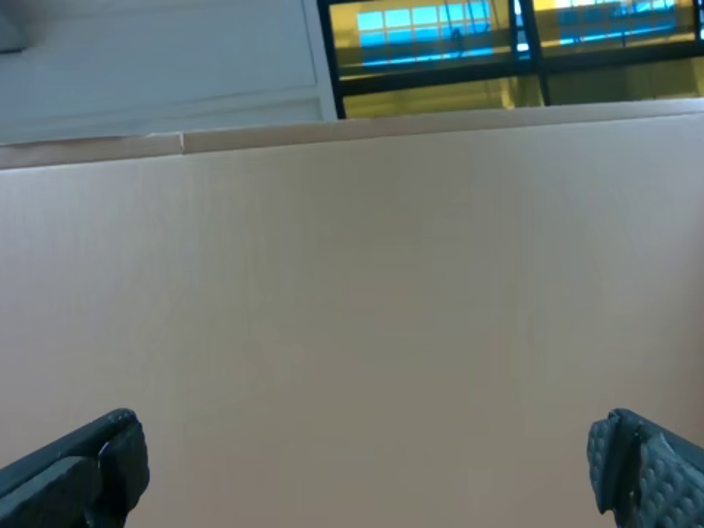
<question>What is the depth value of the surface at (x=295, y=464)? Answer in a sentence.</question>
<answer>The surface at (x=295, y=464) lies at roughly 68.9 cm from the camera.</answer>
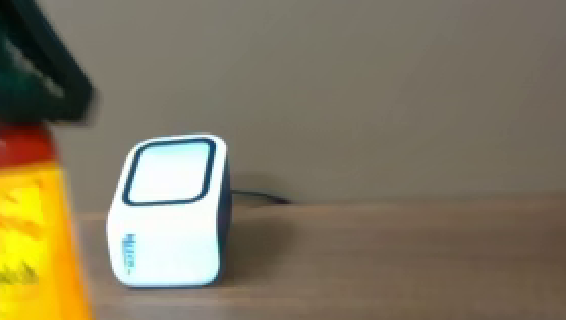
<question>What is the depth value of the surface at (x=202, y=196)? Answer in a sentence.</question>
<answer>The surface at (x=202, y=196) lies at roughly 51.9 cm from the camera.</answer>
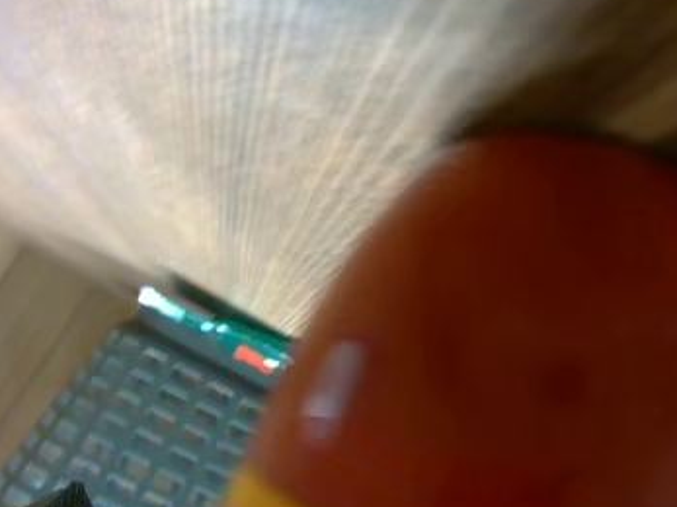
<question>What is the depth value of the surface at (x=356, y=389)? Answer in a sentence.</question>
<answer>The surface at (x=356, y=389) lies at roughly 6.8 cm from the camera.</answer>
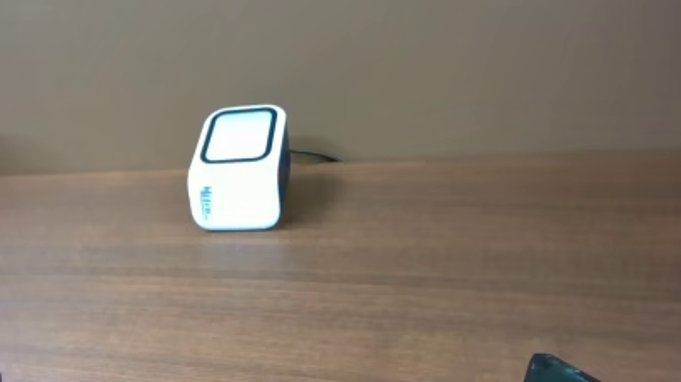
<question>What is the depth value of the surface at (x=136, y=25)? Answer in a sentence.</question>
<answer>The surface at (x=136, y=25) lies at roughly 60.2 cm from the camera.</answer>
